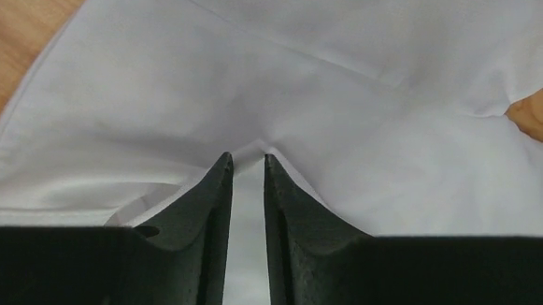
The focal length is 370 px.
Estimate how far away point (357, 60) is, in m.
0.165
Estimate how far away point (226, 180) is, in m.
0.121
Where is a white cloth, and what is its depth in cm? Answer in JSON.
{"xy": [349, 31], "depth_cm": 15.7}
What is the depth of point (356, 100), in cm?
17.6
